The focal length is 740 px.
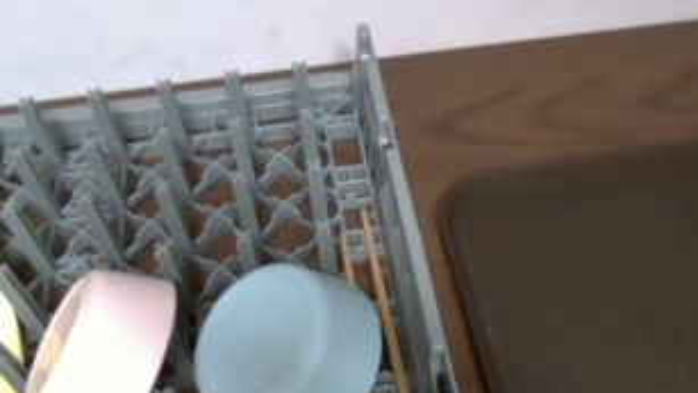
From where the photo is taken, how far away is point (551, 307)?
0.54 meters

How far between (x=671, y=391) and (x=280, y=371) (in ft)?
0.91

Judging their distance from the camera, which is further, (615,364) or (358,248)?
(358,248)

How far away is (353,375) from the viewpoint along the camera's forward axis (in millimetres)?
416

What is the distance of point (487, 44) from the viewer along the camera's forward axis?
0.74 metres

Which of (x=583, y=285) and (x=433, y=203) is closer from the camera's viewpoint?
(x=583, y=285)

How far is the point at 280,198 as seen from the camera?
611 mm

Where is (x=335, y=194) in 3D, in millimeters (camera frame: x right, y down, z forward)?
(-10, -1, 603)

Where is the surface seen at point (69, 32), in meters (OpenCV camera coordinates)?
(-0.245, -0.142, 0.668)

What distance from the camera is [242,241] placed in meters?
0.56

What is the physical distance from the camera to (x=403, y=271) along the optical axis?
0.50 metres

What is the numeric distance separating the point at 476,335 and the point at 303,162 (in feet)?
0.70

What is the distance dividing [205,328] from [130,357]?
0.175 feet

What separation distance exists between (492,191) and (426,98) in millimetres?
132

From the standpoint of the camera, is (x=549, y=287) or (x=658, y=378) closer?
(x=658, y=378)

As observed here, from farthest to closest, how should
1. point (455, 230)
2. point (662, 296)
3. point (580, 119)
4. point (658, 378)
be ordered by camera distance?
1. point (580, 119)
2. point (455, 230)
3. point (662, 296)
4. point (658, 378)

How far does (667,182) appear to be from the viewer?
1.996 ft

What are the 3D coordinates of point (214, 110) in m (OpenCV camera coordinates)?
(-0.118, -0.075, 0.667)

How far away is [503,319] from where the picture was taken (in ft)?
1.75

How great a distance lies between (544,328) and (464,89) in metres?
0.26

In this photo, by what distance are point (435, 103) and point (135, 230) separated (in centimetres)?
29.2

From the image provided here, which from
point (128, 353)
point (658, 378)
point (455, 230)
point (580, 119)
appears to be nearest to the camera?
point (128, 353)

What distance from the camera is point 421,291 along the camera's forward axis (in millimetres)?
445
